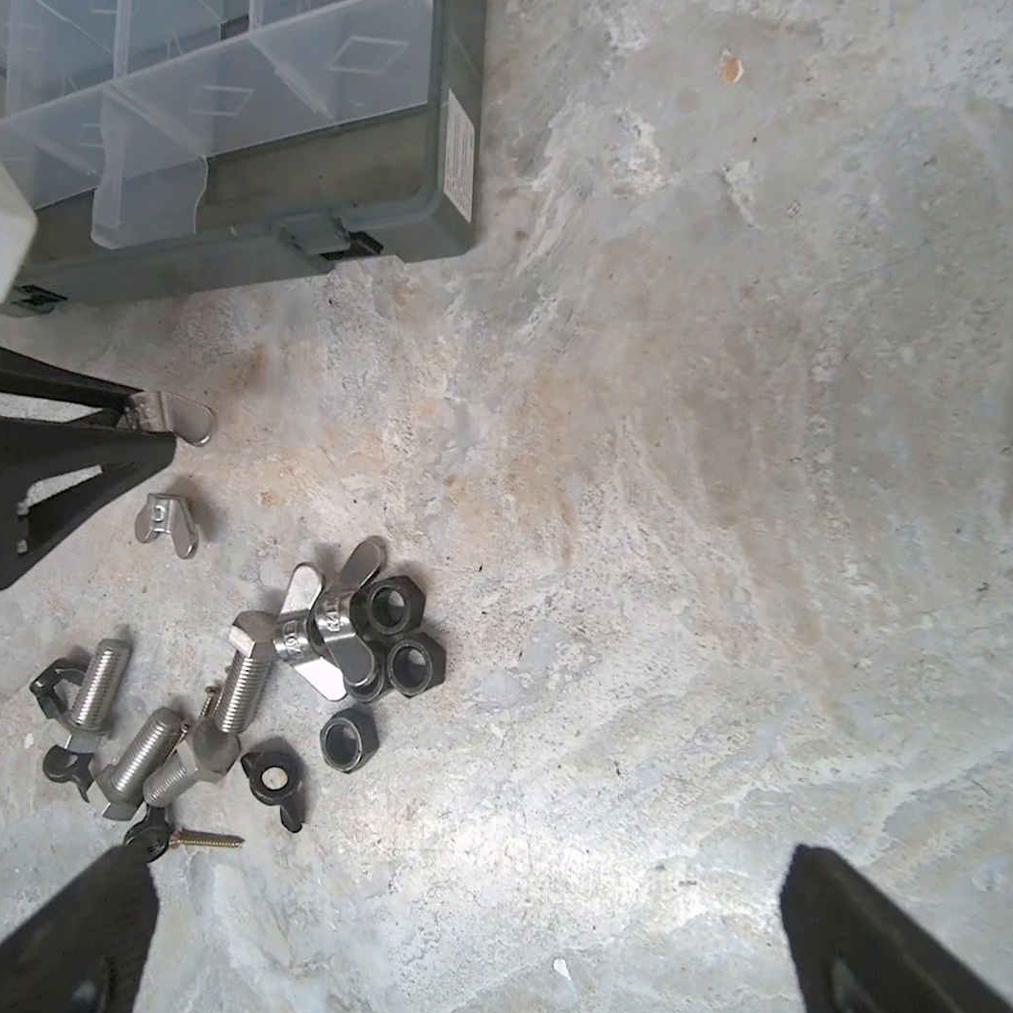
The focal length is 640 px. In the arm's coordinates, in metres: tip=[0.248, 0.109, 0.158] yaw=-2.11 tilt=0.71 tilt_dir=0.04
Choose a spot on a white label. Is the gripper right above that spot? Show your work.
White label: at (460, 135)
Spot straight below the gripper: (636, 710)
Error right in the image: about -0.050 m
Error up in the image: about 0.194 m
Image right, in the arm's axes = (cos(yaw), sin(yaw)) = (cos(-2.11), sin(-2.11)) = (-0.513, -0.858)
Image up, in the arm's axes = (-sin(yaw), cos(yaw)) = (0.858, -0.513)
Move = error right * image right + error up * image up = -0.050 * (-0.513, -0.858) + 0.194 * (0.858, -0.513) = (0.192, -0.057) m
New position = tip + move = (0.248, 0.109) + (0.192, -0.057) = (0.440, 0.052) m
Distance to move = sqrt(0.192^2 + (-0.057)^2) = 0.200 m
Lined up (within 0.02 m)? 0.200 >= 0.02, so no
